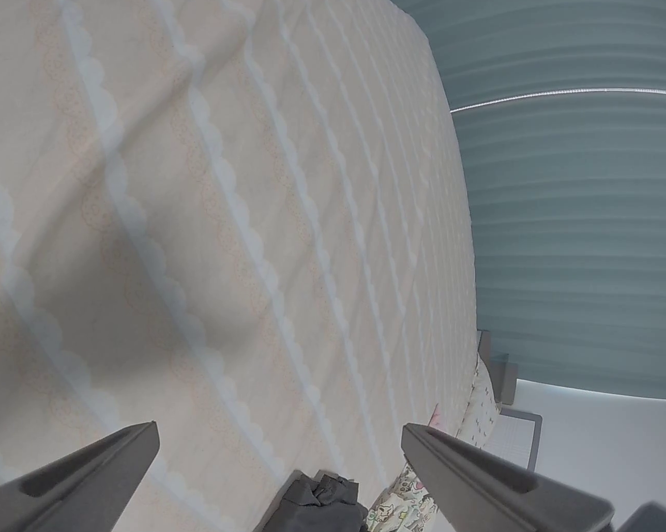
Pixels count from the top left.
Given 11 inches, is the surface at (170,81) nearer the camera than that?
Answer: yes
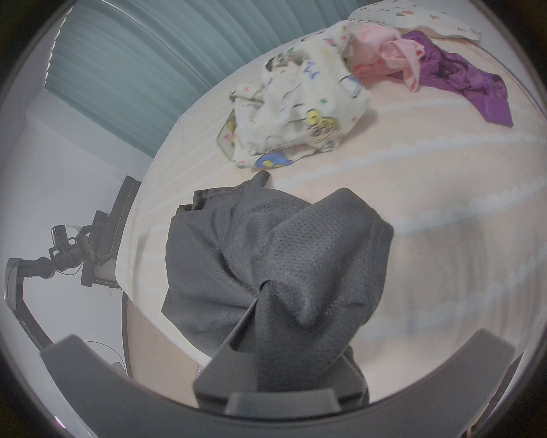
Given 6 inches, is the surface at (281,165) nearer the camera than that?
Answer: no
